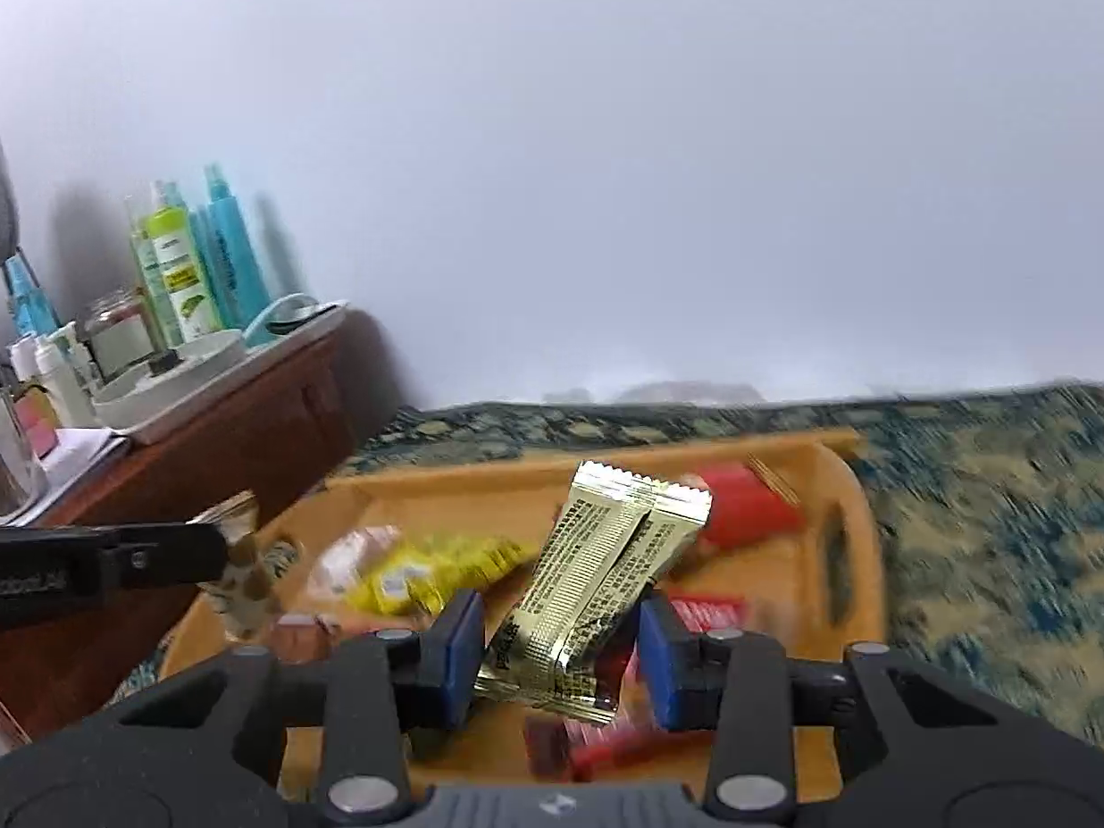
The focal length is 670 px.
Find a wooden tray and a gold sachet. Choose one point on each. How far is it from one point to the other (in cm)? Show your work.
Wooden tray: at (858, 579), depth ≈ 24.4 cm
Gold sachet: at (598, 587), depth ≈ 14.6 cm
Gap in the image plane ≈ 11.3 cm
Depth gap = 24.4 − 14.6 = 9.8 cm
Distance = √(gap in the image plane² + depth gap²) = √(11.3² + 9.8²) = 15.0 cm
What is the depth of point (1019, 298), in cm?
44.7
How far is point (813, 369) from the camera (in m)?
0.548
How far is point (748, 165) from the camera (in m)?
0.491
